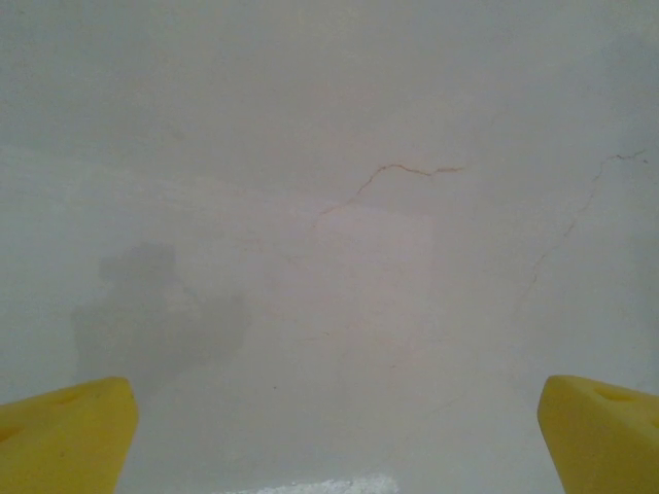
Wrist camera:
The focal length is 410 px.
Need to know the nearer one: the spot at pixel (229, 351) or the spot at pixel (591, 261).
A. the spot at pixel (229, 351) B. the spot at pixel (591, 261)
A
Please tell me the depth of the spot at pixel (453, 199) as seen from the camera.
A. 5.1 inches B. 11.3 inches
B
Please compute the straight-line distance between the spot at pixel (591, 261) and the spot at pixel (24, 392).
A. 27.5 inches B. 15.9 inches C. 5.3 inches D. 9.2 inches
B
